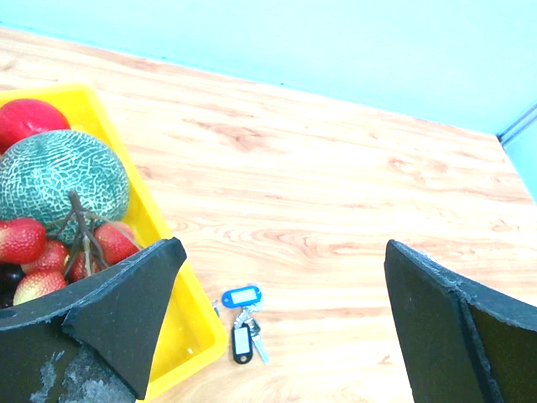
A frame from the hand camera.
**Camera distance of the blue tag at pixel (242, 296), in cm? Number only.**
43

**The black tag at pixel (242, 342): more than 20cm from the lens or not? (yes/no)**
Yes

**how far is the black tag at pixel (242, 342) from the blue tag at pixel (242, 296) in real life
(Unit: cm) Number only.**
5

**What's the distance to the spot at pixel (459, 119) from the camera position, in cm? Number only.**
86

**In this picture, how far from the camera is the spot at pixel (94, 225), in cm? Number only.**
34

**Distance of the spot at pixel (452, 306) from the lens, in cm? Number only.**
9

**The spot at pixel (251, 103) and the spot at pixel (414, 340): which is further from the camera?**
spot at pixel (251, 103)

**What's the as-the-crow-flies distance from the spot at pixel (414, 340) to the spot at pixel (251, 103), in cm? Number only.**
58

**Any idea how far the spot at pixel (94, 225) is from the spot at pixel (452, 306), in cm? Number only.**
33

